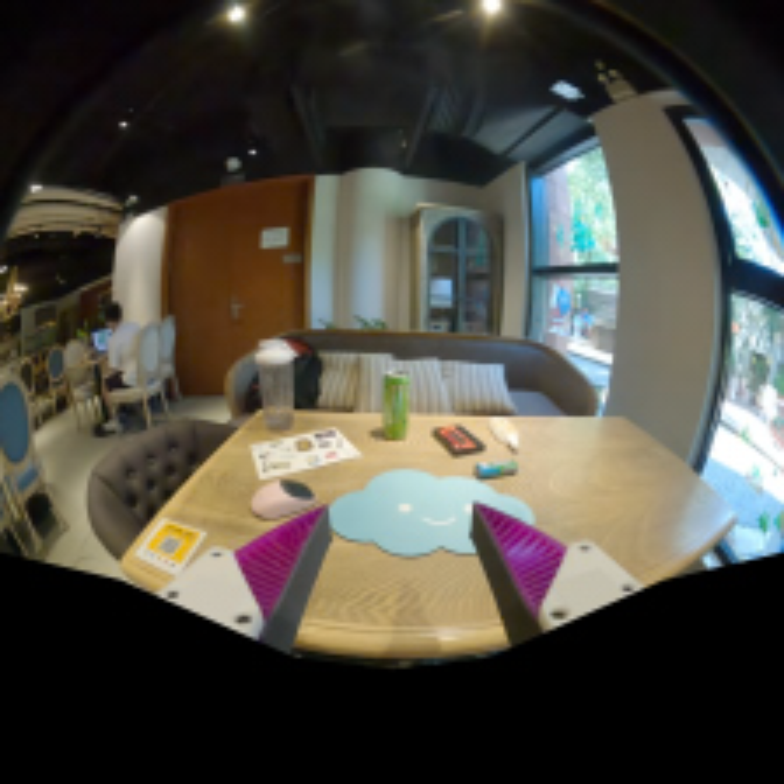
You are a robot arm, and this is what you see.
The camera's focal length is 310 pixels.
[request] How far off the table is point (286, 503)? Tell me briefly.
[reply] Measured up from the table, point (286, 503) is at 19 mm.
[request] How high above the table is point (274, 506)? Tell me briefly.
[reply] Relative to the table, the height of point (274, 506) is 18 mm.
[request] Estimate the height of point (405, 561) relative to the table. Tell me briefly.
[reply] Measured up from the table, point (405, 561) is at 0 mm.
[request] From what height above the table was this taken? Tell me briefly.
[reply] The camera is 326 mm above the table.
